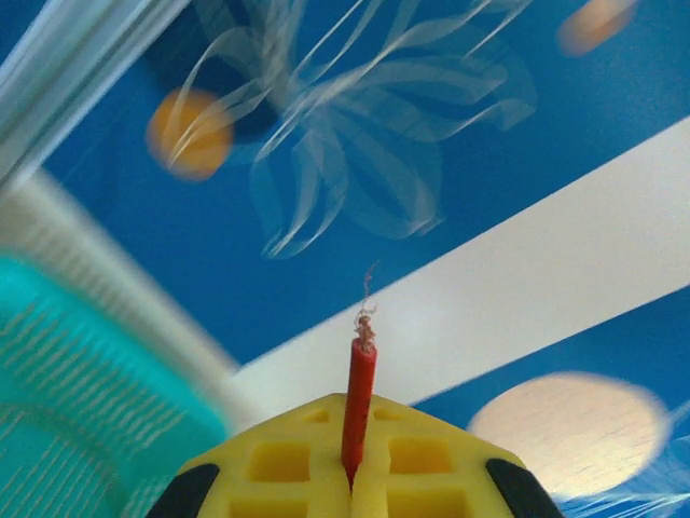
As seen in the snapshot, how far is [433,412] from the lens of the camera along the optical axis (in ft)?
1.36

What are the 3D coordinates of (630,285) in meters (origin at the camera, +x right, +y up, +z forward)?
(0.222, -0.021, 0.328)

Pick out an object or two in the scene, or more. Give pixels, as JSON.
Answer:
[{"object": "red cable", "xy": [359, 389]}]

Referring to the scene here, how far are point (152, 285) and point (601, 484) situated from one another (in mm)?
487

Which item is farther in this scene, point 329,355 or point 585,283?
point 329,355

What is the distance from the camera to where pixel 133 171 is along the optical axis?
0.34m

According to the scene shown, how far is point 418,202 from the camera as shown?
32.0 cm

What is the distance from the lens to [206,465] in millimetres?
65

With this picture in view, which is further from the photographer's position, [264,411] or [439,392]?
[264,411]

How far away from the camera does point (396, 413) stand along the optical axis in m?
0.08

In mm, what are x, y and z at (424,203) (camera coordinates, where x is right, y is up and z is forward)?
(59, 41, 320)

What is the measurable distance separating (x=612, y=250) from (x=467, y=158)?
0.13 meters

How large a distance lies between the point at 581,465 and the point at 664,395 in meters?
0.11

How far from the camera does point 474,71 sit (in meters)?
0.28

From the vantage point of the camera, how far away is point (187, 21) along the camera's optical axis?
0.28 metres

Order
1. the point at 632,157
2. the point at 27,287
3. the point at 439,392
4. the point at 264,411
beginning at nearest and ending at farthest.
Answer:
the point at 632,157 < the point at 27,287 < the point at 439,392 < the point at 264,411

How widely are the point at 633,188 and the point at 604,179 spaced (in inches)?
0.85

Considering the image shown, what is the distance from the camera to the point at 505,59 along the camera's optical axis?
26.9cm
